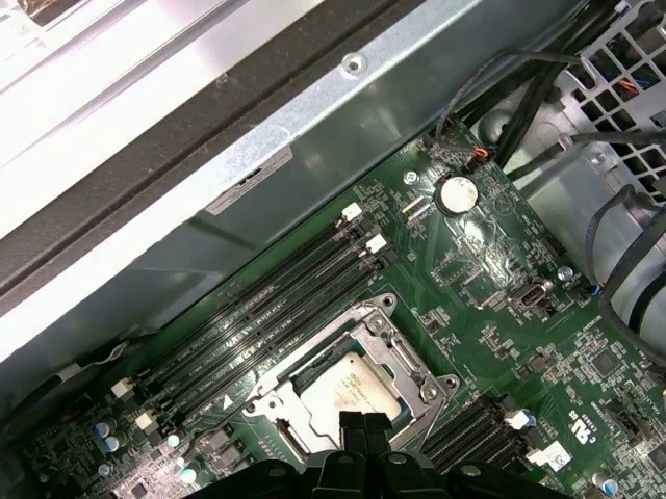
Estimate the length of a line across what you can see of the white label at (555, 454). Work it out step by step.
True size: about 1.4 cm
Edges: (548, 446), (564, 466)
Size in the image = sqrt((564 - 548)^2 + (466 - 446)^2) = 26 px
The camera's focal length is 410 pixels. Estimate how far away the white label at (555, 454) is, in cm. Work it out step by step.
Distance = focal length * true size / size in the image = 410 * 1.4 / 26 = 22.1 cm
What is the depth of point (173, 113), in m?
0.078
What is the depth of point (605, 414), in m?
0.223
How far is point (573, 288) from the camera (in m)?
0.226
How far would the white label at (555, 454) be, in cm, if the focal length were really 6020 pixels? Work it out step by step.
Distance = focal length * true size / size in the image = 6020 * 1.4 / 26 = 324.2 cm
